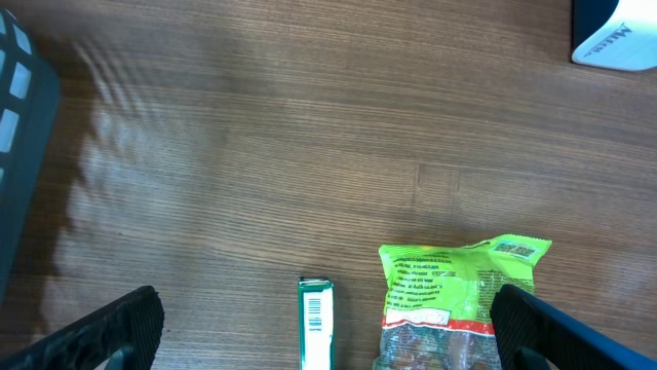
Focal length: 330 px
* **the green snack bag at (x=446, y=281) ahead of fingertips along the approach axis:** 11.6 centimeters
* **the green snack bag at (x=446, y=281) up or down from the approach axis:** down
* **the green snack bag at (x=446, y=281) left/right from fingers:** right: 8.5 centimeters
